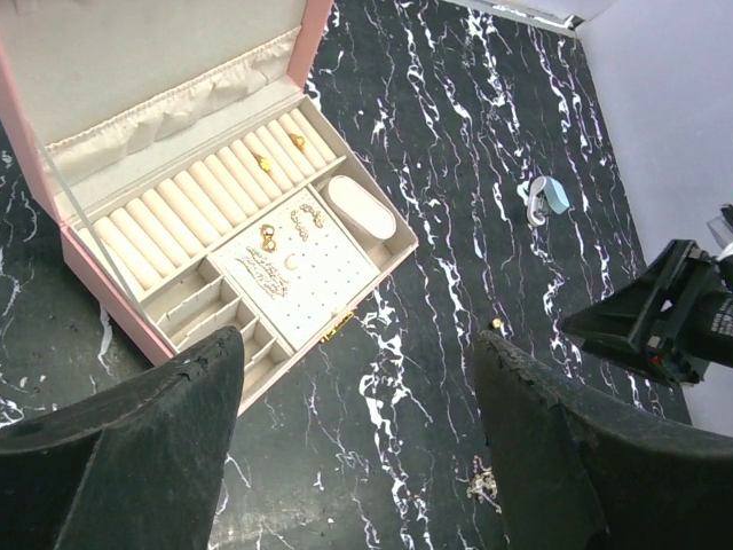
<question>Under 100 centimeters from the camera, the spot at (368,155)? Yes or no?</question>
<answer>Yes.</answer>
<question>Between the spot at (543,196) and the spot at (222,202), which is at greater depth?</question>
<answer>spot at (543,196)</answer>
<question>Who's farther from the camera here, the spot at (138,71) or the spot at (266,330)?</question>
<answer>spot at (266,330)</answer>
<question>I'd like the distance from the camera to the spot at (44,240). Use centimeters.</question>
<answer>37.8</answer>
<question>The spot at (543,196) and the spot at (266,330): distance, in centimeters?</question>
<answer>45.8</answer>
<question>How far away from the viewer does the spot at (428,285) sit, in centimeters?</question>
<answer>55.0</answer>
